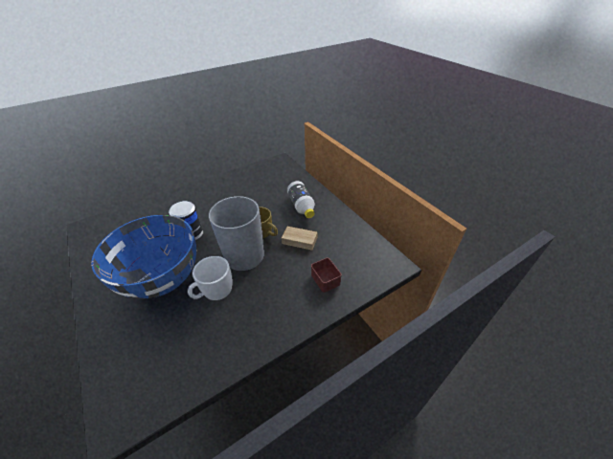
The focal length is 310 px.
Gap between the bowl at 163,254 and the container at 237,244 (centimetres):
5.3 cm
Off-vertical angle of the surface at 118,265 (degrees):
28°
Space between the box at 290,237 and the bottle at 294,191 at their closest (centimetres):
5.7 cm
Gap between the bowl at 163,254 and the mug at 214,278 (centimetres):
1.4 cm
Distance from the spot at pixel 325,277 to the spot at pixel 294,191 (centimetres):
34.0 cm
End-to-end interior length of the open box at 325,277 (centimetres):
7.0 cm
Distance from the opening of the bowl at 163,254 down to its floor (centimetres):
12.1 cm
